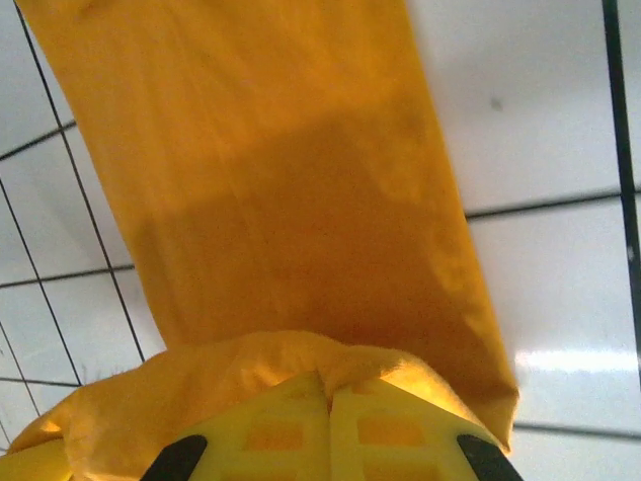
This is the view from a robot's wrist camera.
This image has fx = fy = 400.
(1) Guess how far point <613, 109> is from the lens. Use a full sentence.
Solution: The z-distance from the camera to point <613, 109> is 13.5 cm.
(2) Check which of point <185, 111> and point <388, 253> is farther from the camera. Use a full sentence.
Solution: Of point <185, 111> and point <388, 253>, the one farther from the camera is point <185, 111>.
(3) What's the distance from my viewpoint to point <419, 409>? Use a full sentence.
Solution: From the lens, point <419, 409> is about 7.0 cm away.
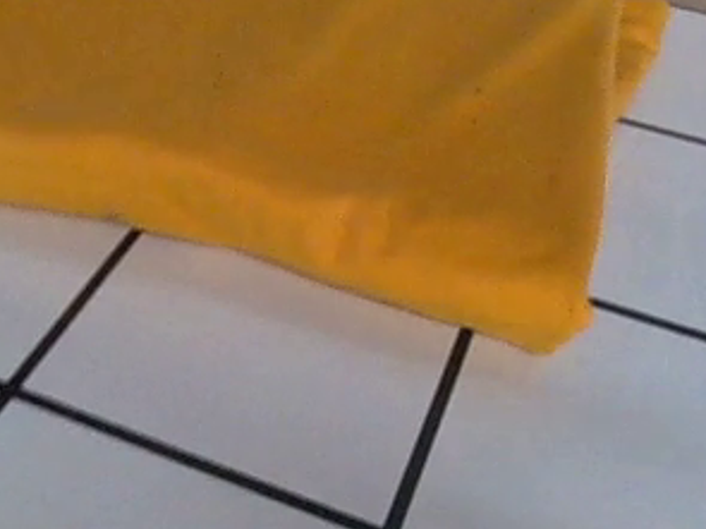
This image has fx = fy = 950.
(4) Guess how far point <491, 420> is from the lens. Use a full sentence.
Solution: The z-distance from the camera to point <491, 420> is 24.1 cm.
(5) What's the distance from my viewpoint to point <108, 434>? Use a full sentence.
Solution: From the lens, point <108, 434> is about 22.0 cm away.
